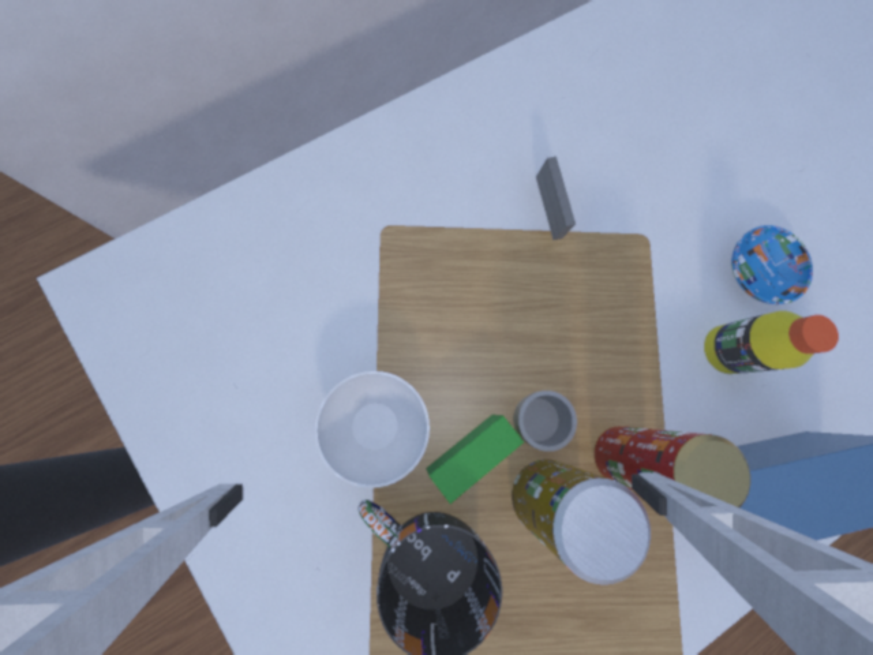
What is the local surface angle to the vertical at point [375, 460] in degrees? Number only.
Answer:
46
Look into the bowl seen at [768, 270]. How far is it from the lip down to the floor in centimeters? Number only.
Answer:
2
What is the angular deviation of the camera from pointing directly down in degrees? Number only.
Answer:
11
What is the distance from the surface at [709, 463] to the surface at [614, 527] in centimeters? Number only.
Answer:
8
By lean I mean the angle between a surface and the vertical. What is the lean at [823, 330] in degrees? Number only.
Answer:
90
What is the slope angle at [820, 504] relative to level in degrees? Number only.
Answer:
0
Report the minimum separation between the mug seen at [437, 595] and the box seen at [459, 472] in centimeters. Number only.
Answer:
1
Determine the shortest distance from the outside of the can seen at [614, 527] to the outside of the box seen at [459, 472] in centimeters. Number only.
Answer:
3
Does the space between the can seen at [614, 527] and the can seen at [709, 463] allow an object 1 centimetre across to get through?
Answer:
yes
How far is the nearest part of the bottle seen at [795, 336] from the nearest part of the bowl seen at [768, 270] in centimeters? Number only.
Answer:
3
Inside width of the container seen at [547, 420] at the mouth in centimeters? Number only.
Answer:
4
